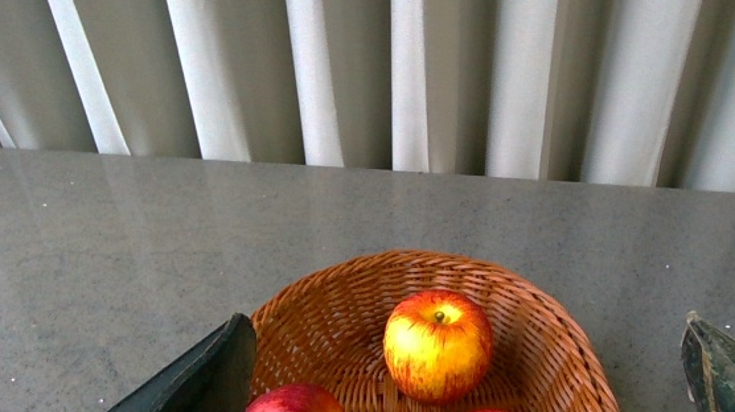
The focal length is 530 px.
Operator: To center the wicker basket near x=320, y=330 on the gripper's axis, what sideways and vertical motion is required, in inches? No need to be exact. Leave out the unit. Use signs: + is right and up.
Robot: (-3, -8)
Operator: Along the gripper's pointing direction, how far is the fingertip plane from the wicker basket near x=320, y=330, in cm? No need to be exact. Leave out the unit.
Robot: 23
